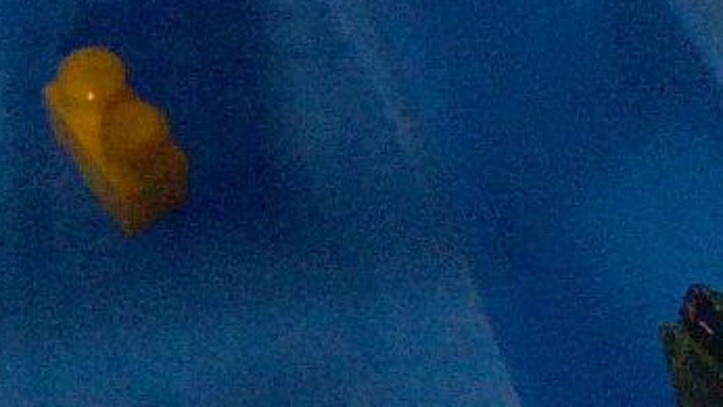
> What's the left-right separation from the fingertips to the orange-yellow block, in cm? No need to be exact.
6 cm to the left
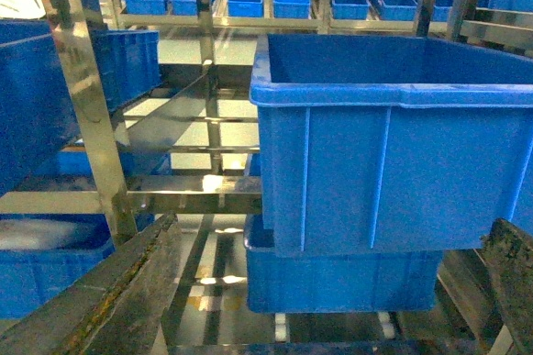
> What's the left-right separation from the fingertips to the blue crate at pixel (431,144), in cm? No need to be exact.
10 cm to the right
